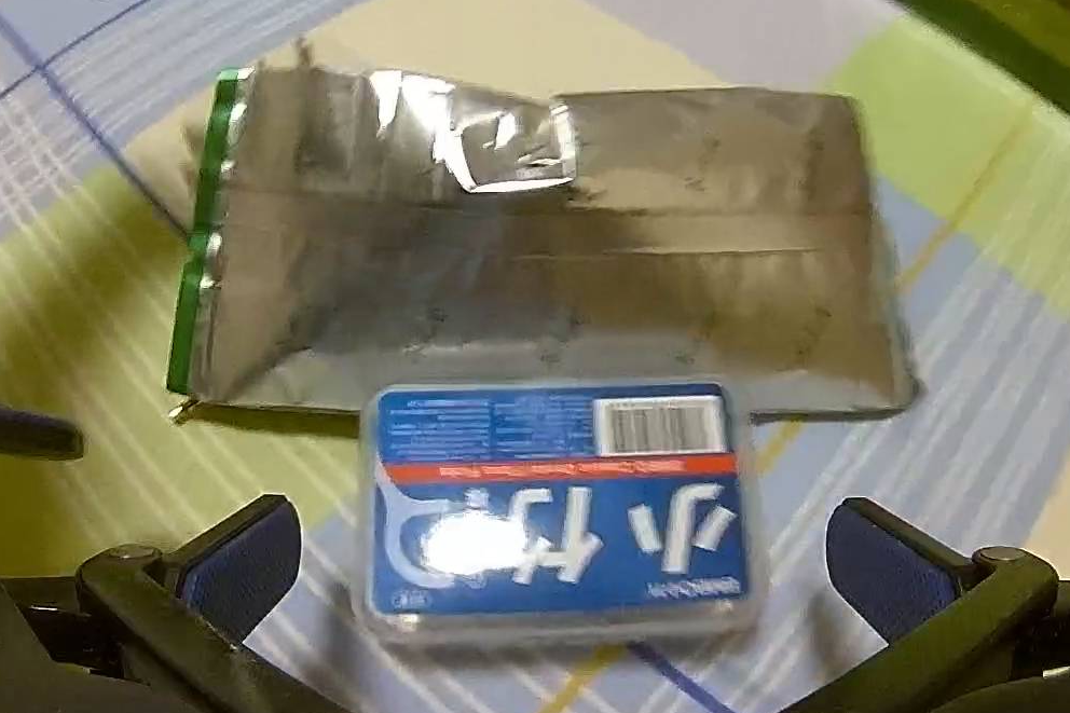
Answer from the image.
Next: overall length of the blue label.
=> Roughly 7.4 cm
